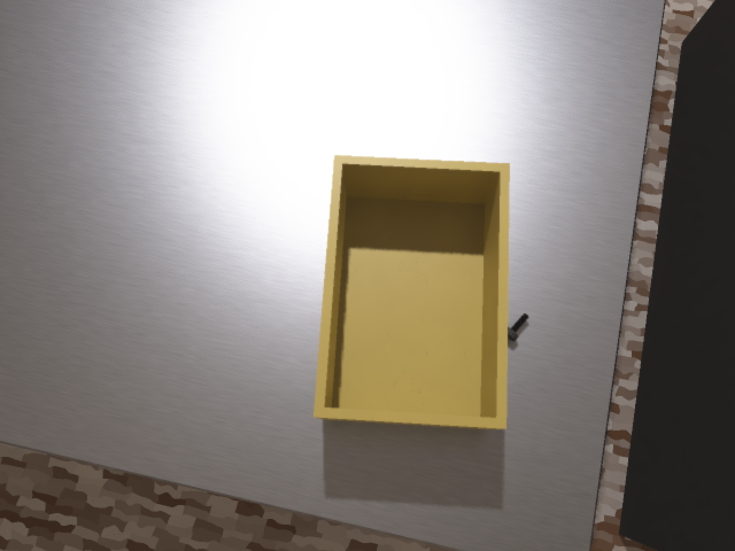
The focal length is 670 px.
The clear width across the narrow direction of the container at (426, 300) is 12.6 centimeters.
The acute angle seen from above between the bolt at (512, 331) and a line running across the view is 47 degrees.
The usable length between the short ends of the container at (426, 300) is 19.2 centimeters.
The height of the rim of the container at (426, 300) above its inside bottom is 7.8 centimeters.
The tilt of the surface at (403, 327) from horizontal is 0 degrees.
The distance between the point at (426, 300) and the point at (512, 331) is 7.9 centimeters.
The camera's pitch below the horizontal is 77 degrees.
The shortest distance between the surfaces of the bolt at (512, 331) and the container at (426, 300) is 1.0 centimeters.
